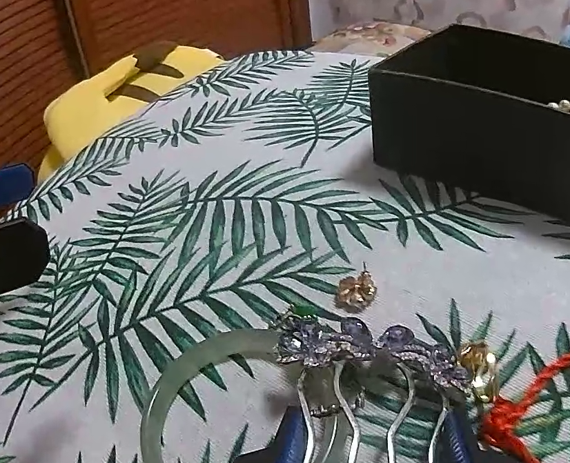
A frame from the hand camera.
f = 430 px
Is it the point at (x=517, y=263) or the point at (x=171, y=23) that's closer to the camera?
point at (x=517, y=263)
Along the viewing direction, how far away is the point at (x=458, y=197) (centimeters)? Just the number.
19.8
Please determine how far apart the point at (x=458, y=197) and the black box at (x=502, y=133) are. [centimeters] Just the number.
4.2
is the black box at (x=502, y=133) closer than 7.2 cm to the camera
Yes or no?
no
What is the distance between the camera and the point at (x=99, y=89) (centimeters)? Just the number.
62.6
